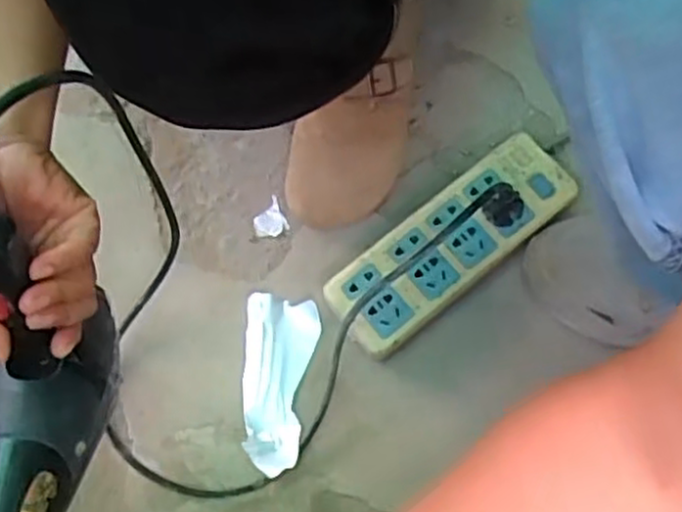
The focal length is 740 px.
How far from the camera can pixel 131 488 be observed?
0.616 meters

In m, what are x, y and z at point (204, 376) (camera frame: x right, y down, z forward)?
(-0.117, 0.103, 0.635)

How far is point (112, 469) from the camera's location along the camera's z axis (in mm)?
616

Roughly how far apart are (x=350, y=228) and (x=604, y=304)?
0.219 meters

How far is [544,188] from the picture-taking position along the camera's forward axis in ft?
2.046

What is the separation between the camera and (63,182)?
431 mm

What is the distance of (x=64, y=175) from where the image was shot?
0.430 metres

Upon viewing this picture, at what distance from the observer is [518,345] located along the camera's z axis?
0.620 meters

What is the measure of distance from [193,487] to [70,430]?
170mm

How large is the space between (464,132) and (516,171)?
0.251 feet

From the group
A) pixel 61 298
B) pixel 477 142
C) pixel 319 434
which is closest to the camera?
pixel 61 298

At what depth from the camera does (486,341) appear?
0.620 metres

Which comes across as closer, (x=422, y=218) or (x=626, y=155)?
(x=626, y=155)

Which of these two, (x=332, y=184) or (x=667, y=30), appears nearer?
(x=667, y=30)

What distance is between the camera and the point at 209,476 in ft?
2.003

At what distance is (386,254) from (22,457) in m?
0.312

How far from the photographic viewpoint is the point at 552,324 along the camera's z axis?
0.615 m

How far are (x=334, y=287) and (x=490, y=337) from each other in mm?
138

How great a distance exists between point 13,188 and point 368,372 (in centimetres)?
32.0

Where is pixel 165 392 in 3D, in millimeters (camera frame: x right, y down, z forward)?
(-149, 116, 631)

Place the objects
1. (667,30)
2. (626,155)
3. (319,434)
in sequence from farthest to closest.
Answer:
(319,434) > (626,155) > (667,30)

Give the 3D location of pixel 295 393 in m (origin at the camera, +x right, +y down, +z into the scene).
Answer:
(-0.039, 0.115, 0.624)

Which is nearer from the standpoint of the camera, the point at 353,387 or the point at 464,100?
the point at 353,387
